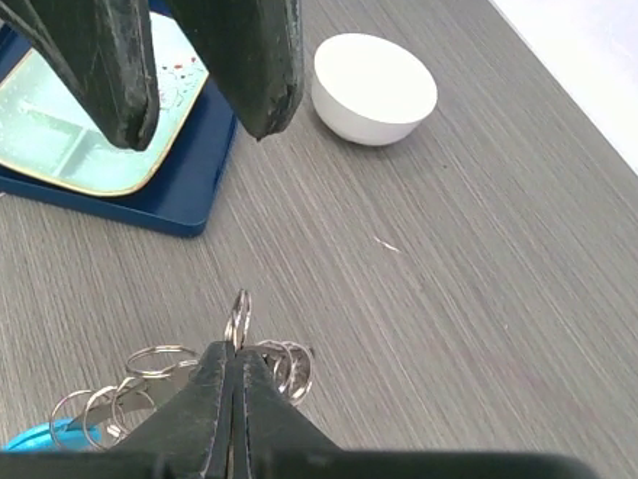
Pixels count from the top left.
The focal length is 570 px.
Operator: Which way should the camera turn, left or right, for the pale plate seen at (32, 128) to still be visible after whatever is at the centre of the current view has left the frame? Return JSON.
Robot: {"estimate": "left"}
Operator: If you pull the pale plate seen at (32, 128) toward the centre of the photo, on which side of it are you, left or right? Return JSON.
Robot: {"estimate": "right"}
